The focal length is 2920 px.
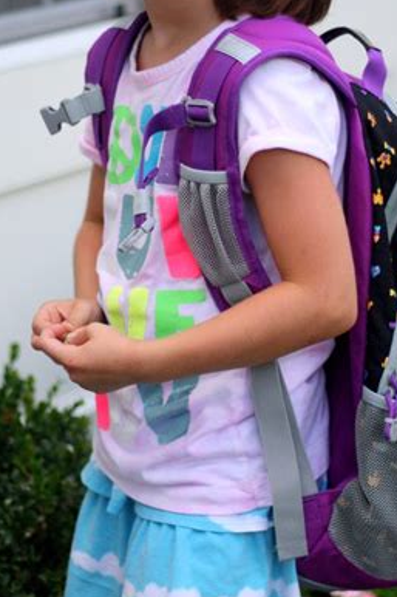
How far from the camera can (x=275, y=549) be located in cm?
401

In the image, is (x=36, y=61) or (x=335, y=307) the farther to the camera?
(x=36, y=61)

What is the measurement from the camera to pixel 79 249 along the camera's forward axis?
444 cm

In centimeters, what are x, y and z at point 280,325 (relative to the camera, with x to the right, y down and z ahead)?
(10, 3, 367)

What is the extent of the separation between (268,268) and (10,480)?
1288mm

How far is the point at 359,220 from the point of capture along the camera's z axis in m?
3.80

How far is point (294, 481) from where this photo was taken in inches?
153

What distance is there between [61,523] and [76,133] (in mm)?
2230

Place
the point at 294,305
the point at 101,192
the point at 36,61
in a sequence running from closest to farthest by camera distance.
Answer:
1. the point at 294,305
2. the point at 101,192
3. the point at 36,61

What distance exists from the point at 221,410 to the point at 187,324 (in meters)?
0.13

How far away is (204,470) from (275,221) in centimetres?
40

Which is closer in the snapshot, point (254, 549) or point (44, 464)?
point (254, 549)

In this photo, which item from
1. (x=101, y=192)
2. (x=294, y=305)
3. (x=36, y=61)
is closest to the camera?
(x=294, y=305)

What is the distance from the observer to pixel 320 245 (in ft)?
12.0

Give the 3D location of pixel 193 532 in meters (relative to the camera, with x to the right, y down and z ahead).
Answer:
(-0.01, 0.31, 3.89)

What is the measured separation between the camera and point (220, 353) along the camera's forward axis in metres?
3.69

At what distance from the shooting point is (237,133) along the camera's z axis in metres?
3.69

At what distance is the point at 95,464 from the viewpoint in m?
4.25

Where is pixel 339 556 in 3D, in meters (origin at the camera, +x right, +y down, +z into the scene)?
(0.19, 0.35, 4.00)

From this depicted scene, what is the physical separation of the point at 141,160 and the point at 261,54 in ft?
1.09

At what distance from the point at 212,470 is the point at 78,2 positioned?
11.9ft

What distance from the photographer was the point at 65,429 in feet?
17.7

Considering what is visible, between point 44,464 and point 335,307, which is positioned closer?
point 335,307
